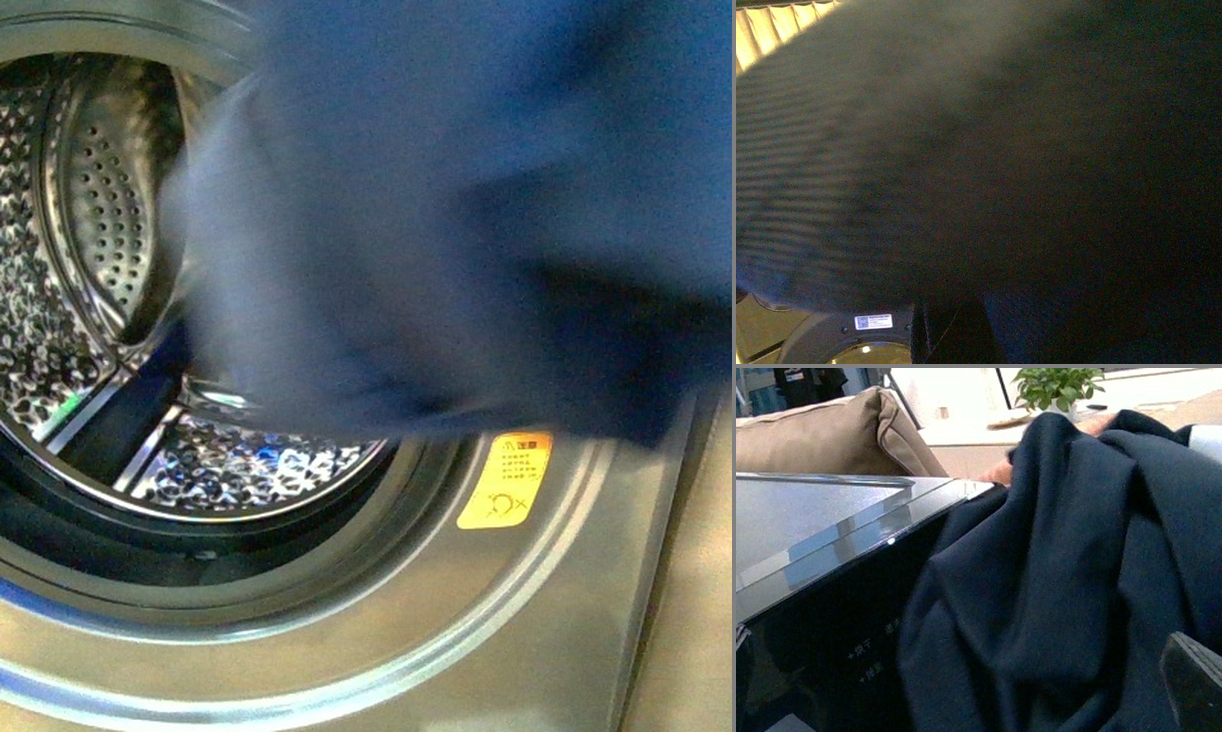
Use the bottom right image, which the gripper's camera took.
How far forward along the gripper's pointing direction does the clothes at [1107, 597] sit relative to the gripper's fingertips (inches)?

The clothes at [1107, 597] is 2.6 in ahead.

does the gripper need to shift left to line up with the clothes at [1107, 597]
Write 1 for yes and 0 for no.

0

